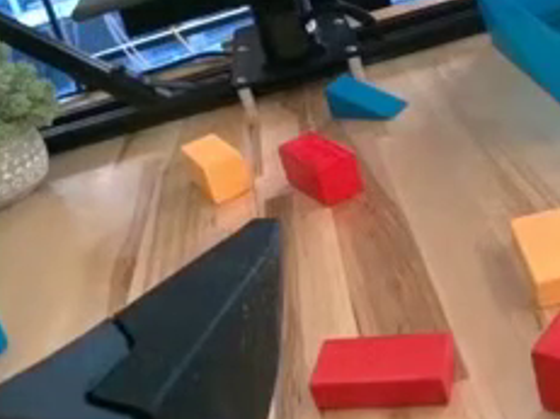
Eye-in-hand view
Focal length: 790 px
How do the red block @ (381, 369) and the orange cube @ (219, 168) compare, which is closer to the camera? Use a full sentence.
Of the red block @ (381, 369) and the orange cube @ (219, 168), the camera is closer to the red block.
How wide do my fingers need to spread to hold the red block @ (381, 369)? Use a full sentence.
The physical width of the red block @ (381, 369) comes out to 2.9cm.
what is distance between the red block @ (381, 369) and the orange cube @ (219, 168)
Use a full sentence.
Taking depth into account, the red block @ (381, 369) and the orange cube @ (219, 168) are 25.5cm apart.
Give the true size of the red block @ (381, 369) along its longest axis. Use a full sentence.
The actual length of the red block @ (381, 369) is close to 6.1cm.
